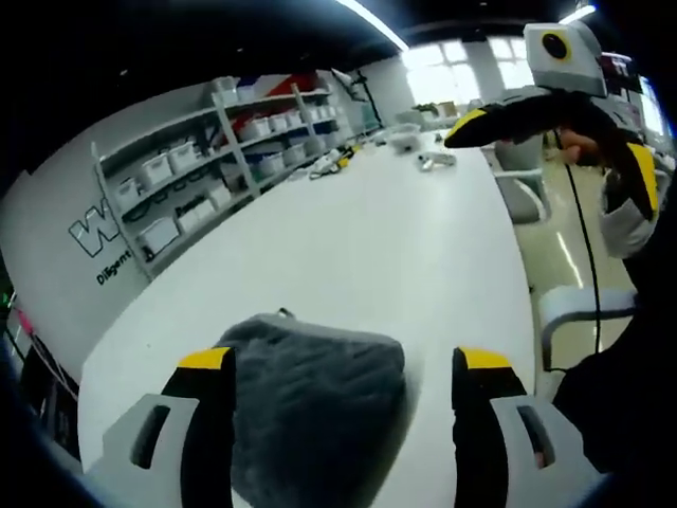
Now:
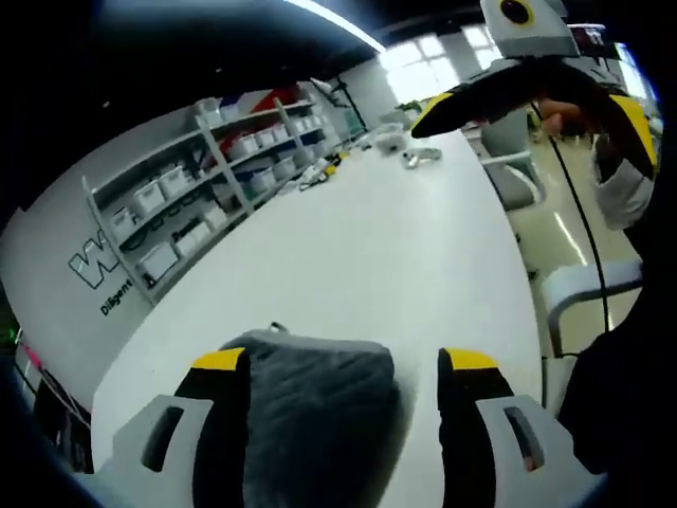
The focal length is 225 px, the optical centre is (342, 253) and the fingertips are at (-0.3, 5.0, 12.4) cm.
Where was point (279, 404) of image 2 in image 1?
[291, 389]
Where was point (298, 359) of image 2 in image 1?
[311, 346]
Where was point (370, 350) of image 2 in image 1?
[383, 342]
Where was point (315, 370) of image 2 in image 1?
[328, 358]
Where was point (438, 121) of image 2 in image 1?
[468, 136]
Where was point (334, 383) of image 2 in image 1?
[347, 372]
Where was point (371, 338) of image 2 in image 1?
[380, 330]
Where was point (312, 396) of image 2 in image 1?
[326, 383]
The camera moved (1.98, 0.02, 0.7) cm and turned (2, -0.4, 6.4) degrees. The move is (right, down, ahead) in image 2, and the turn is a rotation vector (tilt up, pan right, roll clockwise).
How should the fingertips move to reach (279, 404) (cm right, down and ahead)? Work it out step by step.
Match in image 1: (291, 389)
Lens distortion: too large to triangulate
Depth ≈ 13.1 cm
Right of the camera ≈ -4.5 cm
Down from the camera ≈ 10.9 cm
Offset = (right, down, depth) - fingertips = (-4.5, 10.9, 13.1) - (-0.3, 5.0, 12.4) = (-4.2, 5.9, 0.7) cm
Between the fingers? no
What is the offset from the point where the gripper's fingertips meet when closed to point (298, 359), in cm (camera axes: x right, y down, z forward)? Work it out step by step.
Match in image 1: (311, 346)
Lens distortion: too large to triangulate
Depth ≈ 16.9 cm
Right of the camera ≈ -3.6 cm
Down from the camera ≈ 8.7 cm
Offset = (right, down, depth) - fingertips = (-3.6, 8.7, 16.9) - (-0.3, 5.0, 12.4) = (-3.3, 3.7, 4.5) cm
Between the fingers? no
